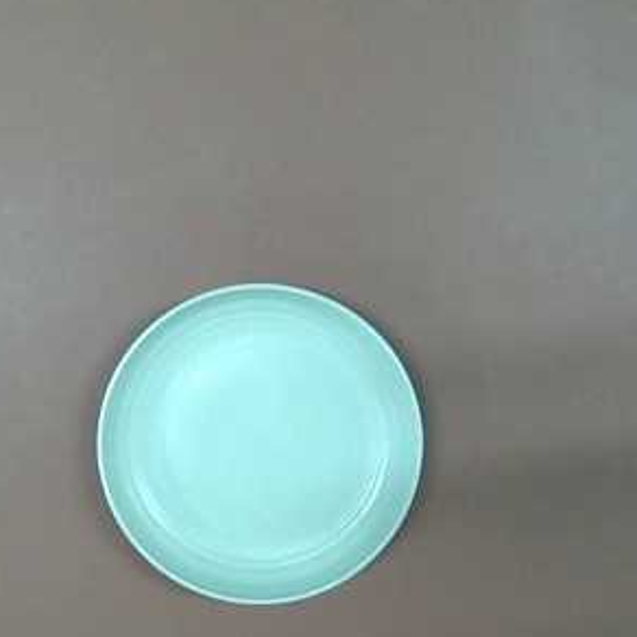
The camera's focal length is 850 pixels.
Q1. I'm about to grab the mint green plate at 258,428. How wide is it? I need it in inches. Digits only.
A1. 7.9

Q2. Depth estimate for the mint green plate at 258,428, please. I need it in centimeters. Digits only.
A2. 54.1

